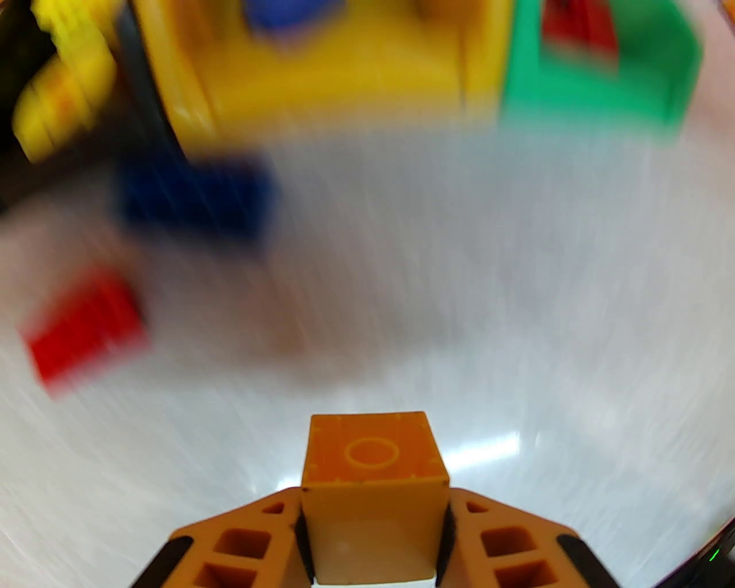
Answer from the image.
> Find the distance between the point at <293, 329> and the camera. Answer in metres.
Roughly 0.156m.
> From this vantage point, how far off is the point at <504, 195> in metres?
It's about 0.159m away.
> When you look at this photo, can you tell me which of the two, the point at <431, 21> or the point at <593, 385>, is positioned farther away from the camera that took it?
The point at <593, 385> is deeper.
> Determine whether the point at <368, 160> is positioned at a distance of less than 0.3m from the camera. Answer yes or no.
yes
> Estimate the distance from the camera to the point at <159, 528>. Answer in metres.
About 0.157m from the camera.
